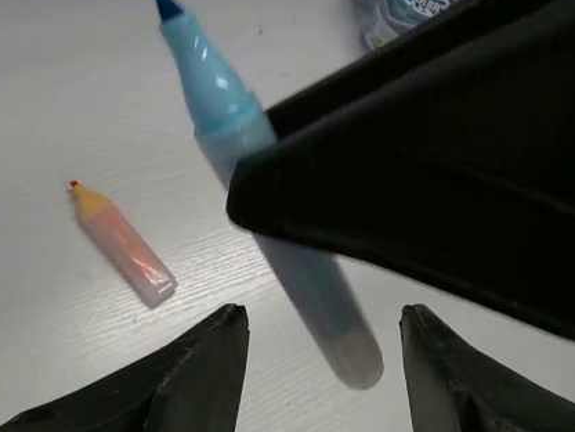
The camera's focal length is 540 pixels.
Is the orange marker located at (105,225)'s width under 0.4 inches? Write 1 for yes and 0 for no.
0
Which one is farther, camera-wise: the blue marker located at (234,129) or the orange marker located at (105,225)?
the orange marker
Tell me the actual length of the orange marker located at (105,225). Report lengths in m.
0.103 metres
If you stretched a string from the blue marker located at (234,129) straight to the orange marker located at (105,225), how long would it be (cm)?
29.7 centimetres
